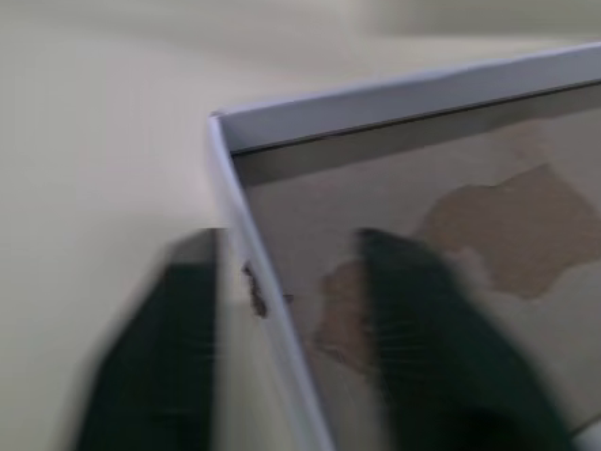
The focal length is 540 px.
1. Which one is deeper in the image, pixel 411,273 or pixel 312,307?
pixel 312,307
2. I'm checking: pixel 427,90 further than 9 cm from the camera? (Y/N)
Y
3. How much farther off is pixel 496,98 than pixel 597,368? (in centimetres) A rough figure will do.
2
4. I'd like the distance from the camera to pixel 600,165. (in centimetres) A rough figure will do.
14
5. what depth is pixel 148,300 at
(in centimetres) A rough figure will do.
7
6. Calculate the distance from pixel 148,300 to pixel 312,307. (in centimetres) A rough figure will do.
4
